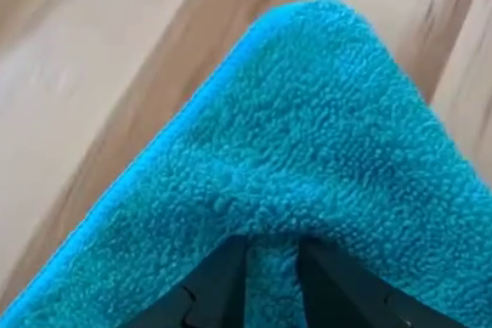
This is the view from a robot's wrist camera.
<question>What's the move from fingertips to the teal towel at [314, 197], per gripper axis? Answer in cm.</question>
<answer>0.9 to the right, 1.7 up and 0.2 forward</answer>
